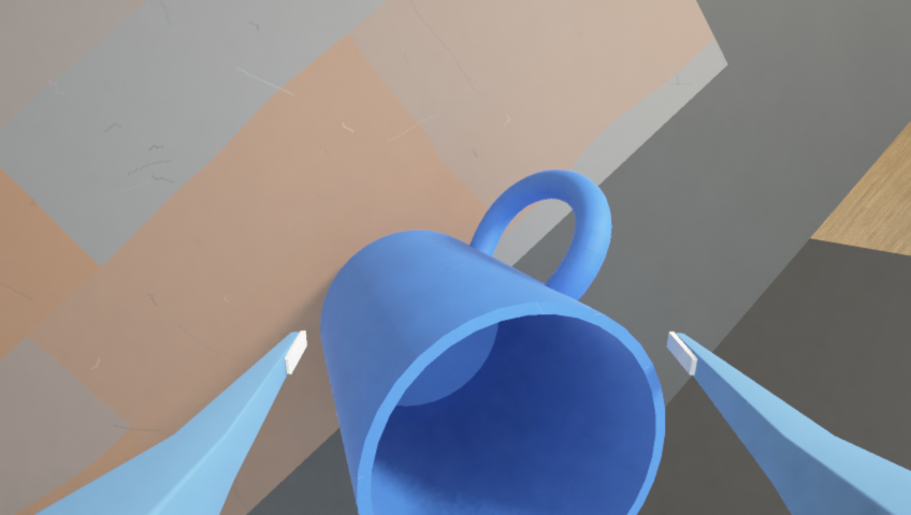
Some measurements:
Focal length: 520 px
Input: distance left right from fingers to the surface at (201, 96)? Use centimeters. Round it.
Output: Roughly 10 cm left.
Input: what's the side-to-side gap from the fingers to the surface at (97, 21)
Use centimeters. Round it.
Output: Looks like 13 cm left.
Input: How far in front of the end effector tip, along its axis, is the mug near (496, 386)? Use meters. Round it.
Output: That'd be 0.07 m.
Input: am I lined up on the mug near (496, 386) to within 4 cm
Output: Nope.
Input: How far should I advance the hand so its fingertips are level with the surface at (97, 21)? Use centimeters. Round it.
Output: Still 7 cm.
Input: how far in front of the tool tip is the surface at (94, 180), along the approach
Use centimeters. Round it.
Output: 6 cm from the fingertips.
